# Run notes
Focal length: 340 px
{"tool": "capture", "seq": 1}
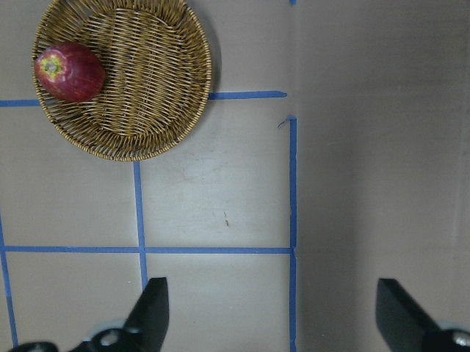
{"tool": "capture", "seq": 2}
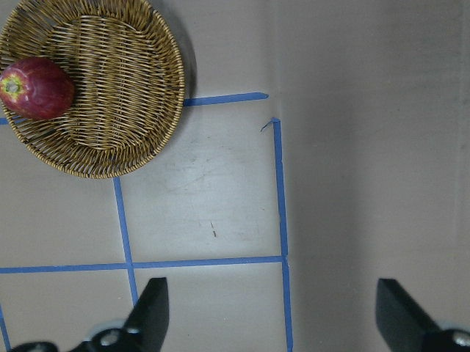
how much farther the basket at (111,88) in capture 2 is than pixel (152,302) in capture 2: 33.3 centimetres
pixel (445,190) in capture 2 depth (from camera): 47.0 centimetres
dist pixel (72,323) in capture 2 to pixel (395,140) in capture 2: 56.0 centimetres
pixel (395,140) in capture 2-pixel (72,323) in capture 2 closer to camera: Pixel (395,140) in capture 2
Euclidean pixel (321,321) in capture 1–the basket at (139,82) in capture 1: 45.0 centimetres
